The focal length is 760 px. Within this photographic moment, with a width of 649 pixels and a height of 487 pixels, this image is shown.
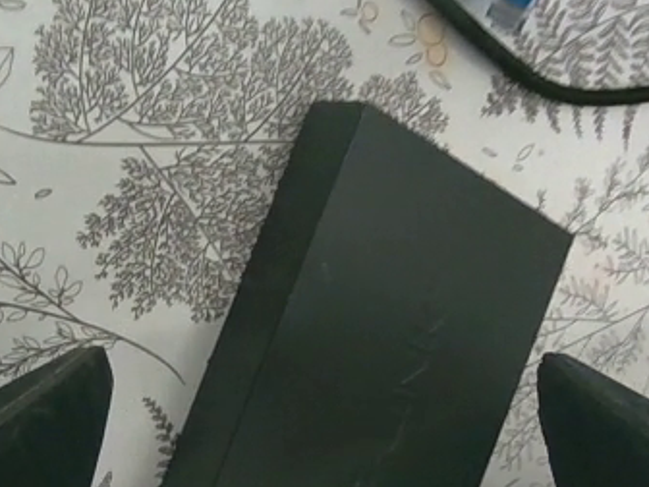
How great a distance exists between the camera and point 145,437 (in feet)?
0.660

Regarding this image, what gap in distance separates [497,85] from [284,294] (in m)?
0.114

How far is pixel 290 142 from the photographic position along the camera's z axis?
8.39 inches

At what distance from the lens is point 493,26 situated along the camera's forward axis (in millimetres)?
248

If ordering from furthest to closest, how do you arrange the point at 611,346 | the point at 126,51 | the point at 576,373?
the point at 611,346 → the point at 126,51 → the point at 576,373

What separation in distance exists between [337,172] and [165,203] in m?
0.045

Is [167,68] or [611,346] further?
[611,346]

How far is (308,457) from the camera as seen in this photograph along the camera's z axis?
0.660 ft

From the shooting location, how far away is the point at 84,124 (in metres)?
0.180

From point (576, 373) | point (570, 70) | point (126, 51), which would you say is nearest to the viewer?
point (576, 373)

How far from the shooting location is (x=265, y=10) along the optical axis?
0.203 meters

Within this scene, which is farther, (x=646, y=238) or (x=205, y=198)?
(x=646, y=238)

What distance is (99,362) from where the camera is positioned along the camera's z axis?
14.3 cm

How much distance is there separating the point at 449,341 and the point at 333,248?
0.176 ft

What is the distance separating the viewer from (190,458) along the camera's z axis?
0.198 m

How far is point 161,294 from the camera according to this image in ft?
0.648

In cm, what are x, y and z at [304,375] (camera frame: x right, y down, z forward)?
(-0.5, 3.5, 19.7)

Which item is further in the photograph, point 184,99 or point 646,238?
point 646,238

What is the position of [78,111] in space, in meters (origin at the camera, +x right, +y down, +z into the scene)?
(-0.058, -0.031, 0.179)

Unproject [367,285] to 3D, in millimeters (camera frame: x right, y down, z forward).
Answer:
(12, 11, 204)

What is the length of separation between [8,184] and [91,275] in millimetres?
29

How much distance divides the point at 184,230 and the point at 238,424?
0.170ft
